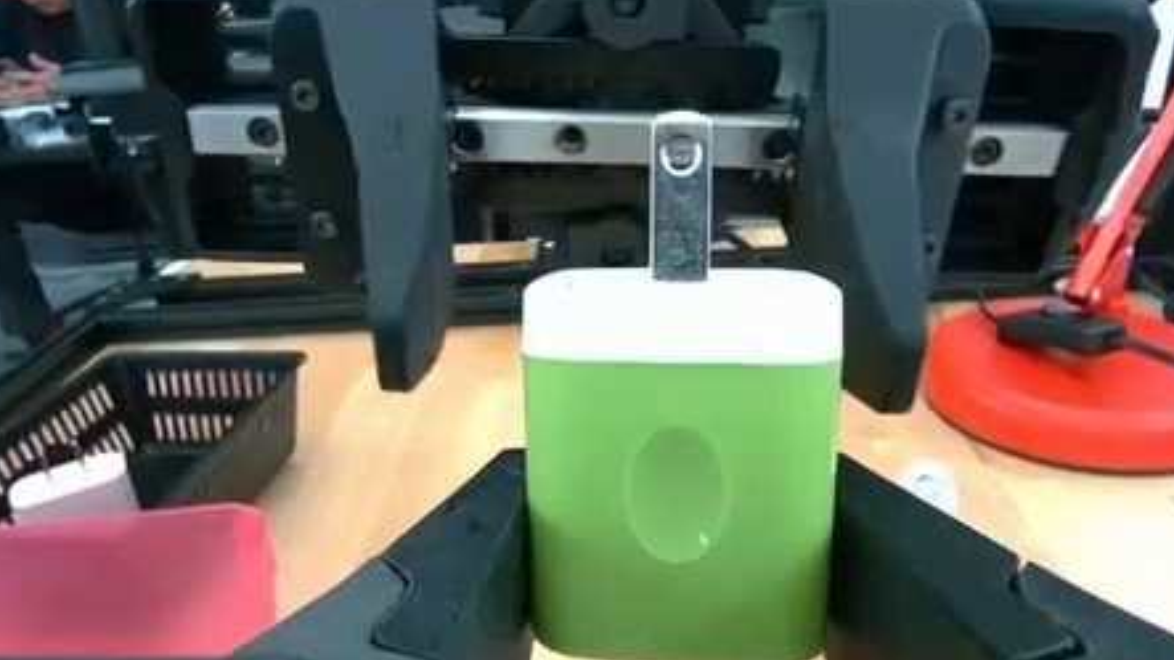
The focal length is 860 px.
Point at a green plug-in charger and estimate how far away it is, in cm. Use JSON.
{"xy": [682, 361], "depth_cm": 8.4}
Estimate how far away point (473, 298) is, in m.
0.596
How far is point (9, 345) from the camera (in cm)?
259.3
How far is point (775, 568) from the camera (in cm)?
8.6
